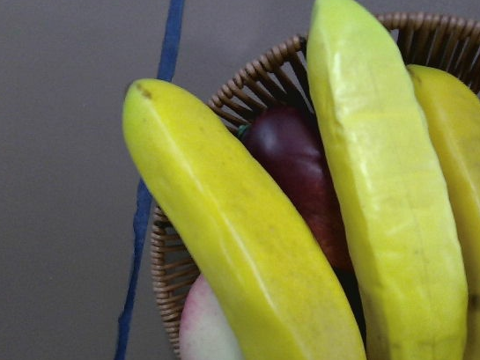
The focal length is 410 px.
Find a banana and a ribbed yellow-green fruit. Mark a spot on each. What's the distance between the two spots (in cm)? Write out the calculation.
Banana: pixel (390, 185), depth: about 13.8 cm
Ribbed yellow-green fruit: pixel (270, 277), depth: about 12.4 cm
Difference across the image: about 5.0 cm
Depth difference = 13.8 - 12.4 = 1.4 cm
Distance = sqrt(difference across the image^2 + depth difference^2) = sqrt(5.0^2 + 1.4^2) = 5.2 cm
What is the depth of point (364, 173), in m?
0.140
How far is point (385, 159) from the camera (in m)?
0.140
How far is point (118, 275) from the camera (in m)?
0.260
